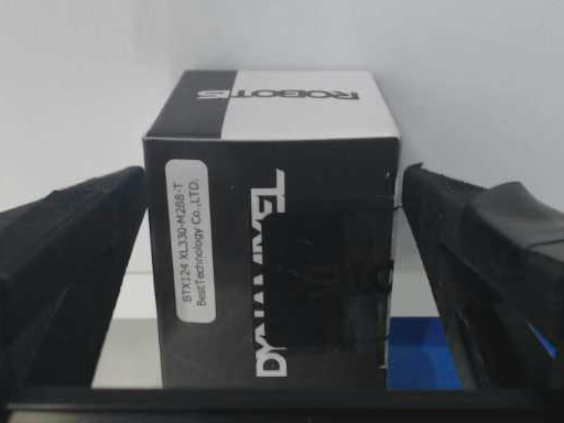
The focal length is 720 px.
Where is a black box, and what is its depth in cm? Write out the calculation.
Location: (274, 258)
Edges: (150, 229), (393, 227)
Apparent size = √((393 - 150)² + (229 - 227)²) = 243 px
Actual size ≈ 4.7 cm
Depth = focal length × actual size / apparent size = 720 × 4.7 / 243 = 13.9 cm
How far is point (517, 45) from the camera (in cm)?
17.6
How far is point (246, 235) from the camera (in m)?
0.139
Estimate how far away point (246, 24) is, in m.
0.176
